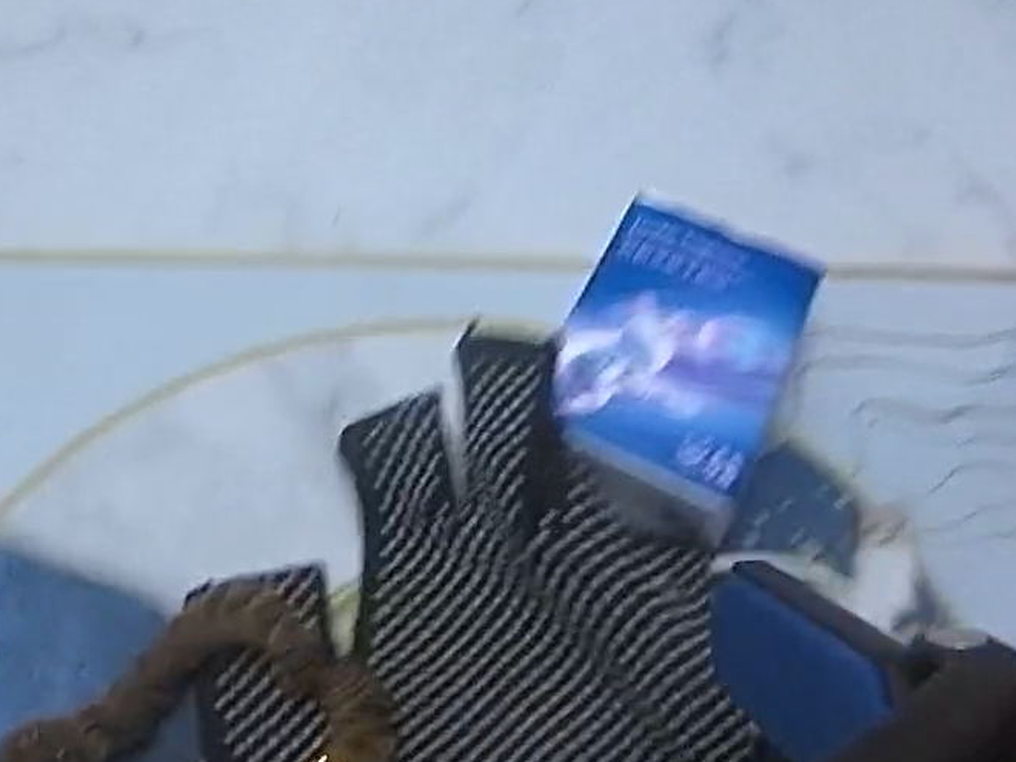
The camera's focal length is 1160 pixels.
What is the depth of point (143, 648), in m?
0.230
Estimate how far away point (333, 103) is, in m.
0.329
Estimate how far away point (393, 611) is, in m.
0.231
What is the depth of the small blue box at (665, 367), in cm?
25.3
